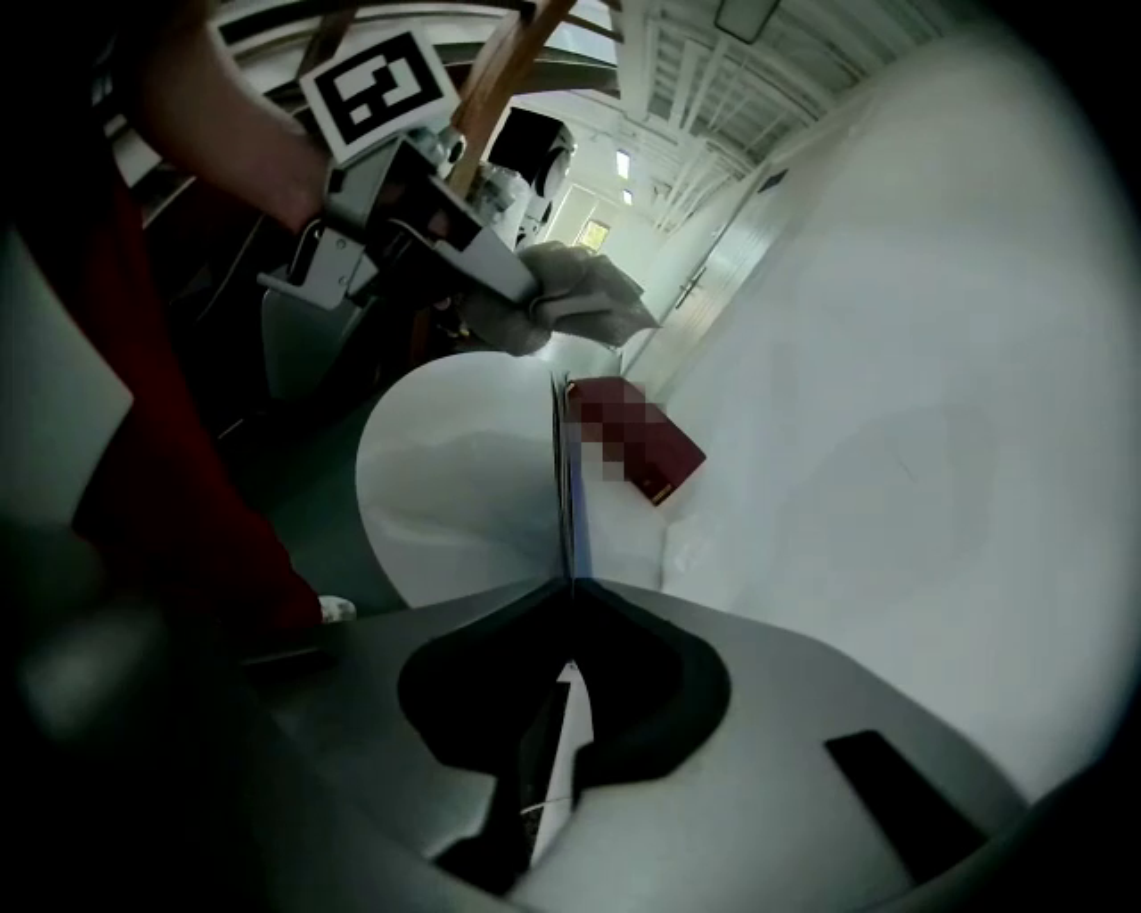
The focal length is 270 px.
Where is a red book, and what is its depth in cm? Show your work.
Pixel: (635, 435)
Opposite edges: (574, 380), (682, 480)
Apparent size = sqrt((682 - 574)^2 + (480 - 380)^2) = 147 px
Actual size ≈ 21.8 cm
Distance = focal length * actual size / apparent size = 270 * 21.8 / 147 = 40.0 cm
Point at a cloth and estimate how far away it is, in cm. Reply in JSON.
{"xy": [589, 300], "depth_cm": 17.5}
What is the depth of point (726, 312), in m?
0.874
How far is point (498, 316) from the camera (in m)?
0.182
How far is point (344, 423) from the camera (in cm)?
98.3
